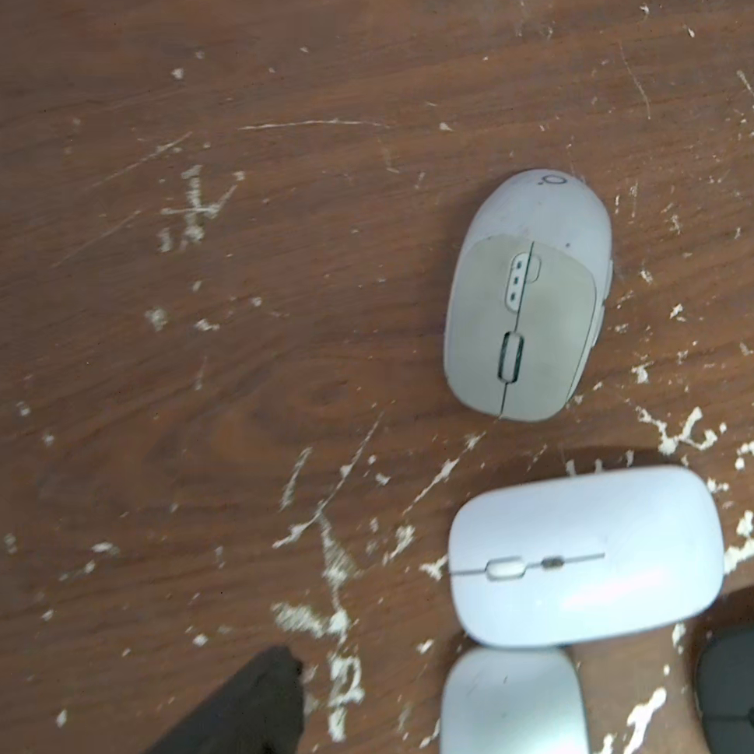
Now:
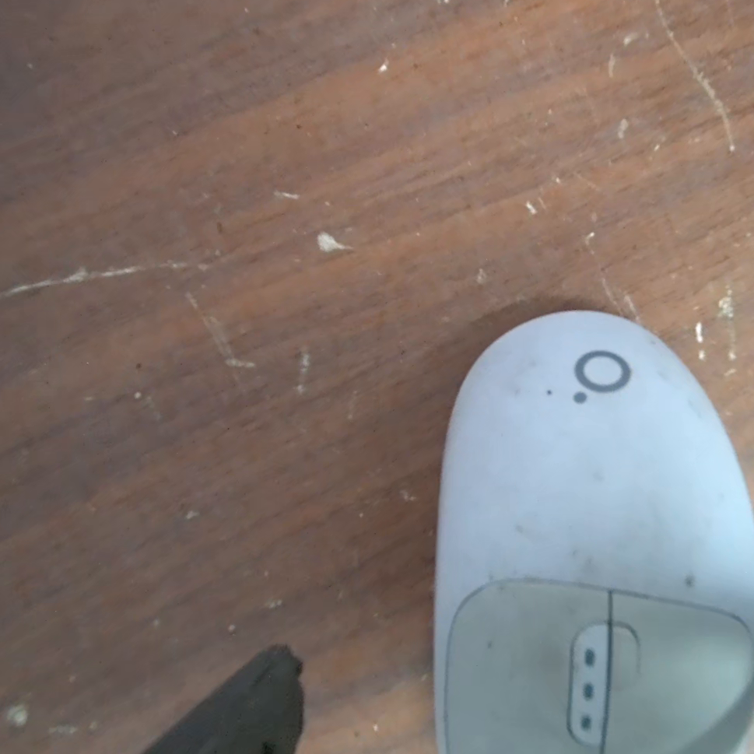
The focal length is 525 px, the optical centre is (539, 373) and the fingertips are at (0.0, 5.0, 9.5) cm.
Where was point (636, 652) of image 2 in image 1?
[539, 266]
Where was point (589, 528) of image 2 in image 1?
[529, 218]
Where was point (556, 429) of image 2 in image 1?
[526, 189]
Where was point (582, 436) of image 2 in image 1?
[537, 192]
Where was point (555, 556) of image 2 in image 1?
[513, 227]
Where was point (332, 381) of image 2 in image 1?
[432, 186]
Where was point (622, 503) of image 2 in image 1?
[547, 214]
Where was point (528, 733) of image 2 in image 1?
[487, 302]
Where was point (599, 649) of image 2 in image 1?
[524, 262]
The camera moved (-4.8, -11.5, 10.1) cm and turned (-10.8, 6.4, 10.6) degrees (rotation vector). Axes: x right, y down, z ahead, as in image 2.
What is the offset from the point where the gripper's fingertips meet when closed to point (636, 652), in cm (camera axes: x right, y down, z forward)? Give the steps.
Same point in image 1: (539, 266)
Lens distortion: small
Without the rotation = (539, 266) rotated by (10.8, -6.4, -10.6) degrees = (448, 164)
Shift in y = 164 - 652 = -488 px
Pixels from centre = 164 - 373 = -209 px
Depth = (focal length * move down - pixels from centre * move ahead) / shift = (525 * (-11.5) - (-209) * 10.1) / (-488) = (-6037.5 - (-2110.9)) / (-488) = -3926.6 / (-488) = 8.0 cm
Right of the camera ≈ 1.5 cm
Down from the camera ≈ 4.0 cm
From the fingertips = (right, down, depth) - fingertips = (1.5, 4.0, 8.0) - (0.0, 5.0, 9.5) = (1.5, -1.0, -1.5) cm
Between the fingers? maybe
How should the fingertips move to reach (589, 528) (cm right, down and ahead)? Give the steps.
Same point in image 1: (529, 218)
Lens distortion: small, but non-square pixels can throw off triangulation
Estimated depth ≈ 9.0 cm
Right of the camera ≈ 0.9 cm
Down from the camera ≈ 2.5 cm
From the fingertips = (right, down, depth) - fingertips = (0.9, 2.5, 9.0) - (0.0, 5.0, 9.5) = (0.9, -2.5, -0.5) cm
Between the fingers? no
